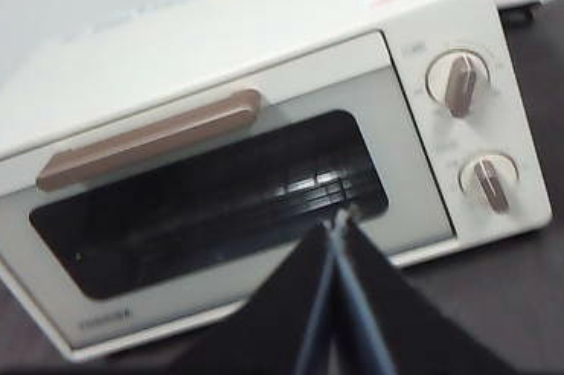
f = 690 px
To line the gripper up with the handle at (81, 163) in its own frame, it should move 5.7 inches left and 3.9 inches down.
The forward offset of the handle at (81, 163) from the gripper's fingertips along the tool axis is 9.2 inches.
